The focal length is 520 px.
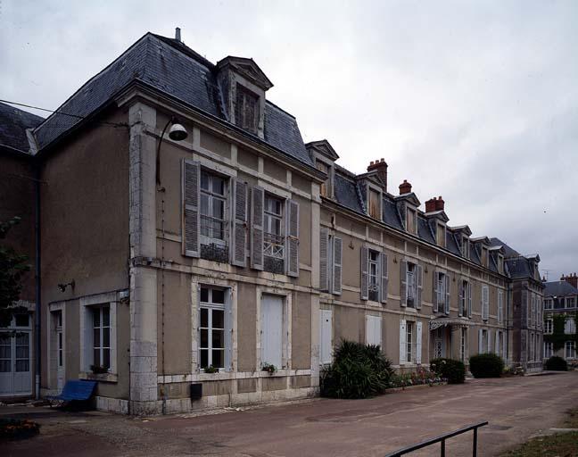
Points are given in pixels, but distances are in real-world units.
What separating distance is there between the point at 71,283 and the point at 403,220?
13575mm

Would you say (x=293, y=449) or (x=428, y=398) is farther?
(x=428, y=398)

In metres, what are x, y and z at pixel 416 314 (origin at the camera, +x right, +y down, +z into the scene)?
(5.11, 3.46, 20.86)

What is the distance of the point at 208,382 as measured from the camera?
35.0 ft

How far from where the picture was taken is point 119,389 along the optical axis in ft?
31.8

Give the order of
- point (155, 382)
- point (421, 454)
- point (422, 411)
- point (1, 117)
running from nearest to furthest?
point (421, 454)
point (155, 382)
point (422, 411)
point (1, 117)

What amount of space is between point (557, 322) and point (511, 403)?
35339mm

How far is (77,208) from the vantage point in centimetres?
1153

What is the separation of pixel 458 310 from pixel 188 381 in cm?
1789

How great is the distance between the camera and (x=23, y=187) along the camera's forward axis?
12742mm

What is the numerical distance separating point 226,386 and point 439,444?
5.00m

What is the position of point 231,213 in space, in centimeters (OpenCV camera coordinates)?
(-128, -33, 1155)

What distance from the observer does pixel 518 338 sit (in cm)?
3297

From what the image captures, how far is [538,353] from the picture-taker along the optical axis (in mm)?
36469

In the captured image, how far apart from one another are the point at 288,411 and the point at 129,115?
684cm

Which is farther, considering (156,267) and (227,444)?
(156,267)

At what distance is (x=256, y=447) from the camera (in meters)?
7.09

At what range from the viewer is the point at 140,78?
10.3 m

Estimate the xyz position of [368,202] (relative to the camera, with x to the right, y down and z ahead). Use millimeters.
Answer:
(2877, -948, 18688)

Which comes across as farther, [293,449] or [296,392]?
[296,392]

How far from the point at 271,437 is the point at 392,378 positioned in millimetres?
8981

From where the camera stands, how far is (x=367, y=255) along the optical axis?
1800 cm

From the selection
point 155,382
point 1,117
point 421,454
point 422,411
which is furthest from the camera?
point 1,117
